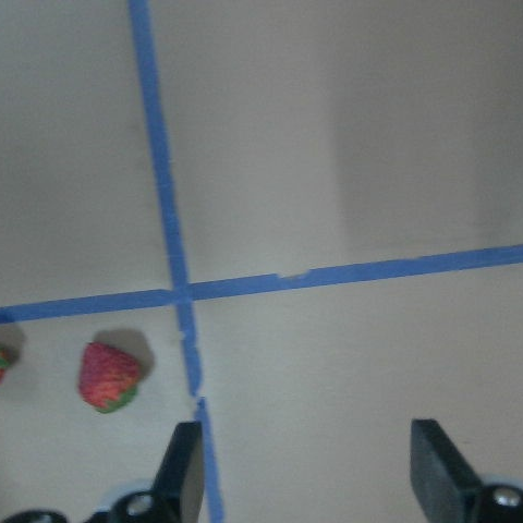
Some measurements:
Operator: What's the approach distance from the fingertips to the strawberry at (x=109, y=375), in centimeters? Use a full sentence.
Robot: The fingertips would draw level with the strawberry at (x=109, y=375) after a forward move of 12.2 cm.
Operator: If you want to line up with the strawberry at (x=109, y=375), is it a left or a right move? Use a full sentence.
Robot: Compared with the jaws, the strawberry at (x=109, y=375) is off to the left.
